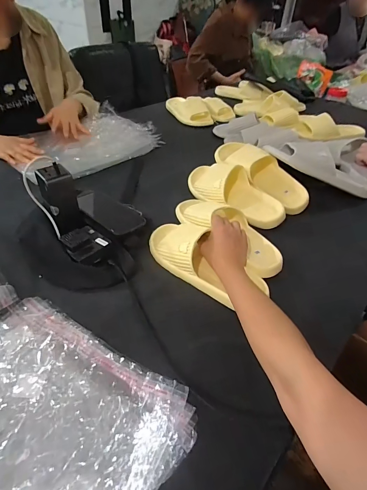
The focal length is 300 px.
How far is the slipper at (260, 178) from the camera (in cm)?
70.1
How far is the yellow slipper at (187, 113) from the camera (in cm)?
110.6
